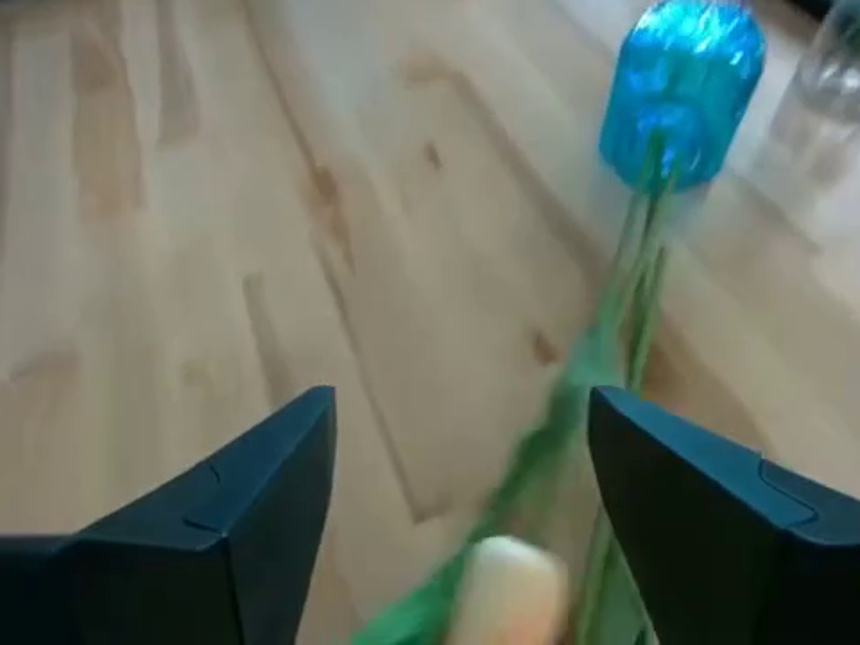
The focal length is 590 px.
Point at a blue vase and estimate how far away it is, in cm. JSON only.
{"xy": [688, 68], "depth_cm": 27.0}
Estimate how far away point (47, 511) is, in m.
0.250
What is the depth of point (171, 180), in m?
0.360
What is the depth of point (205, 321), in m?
0.298
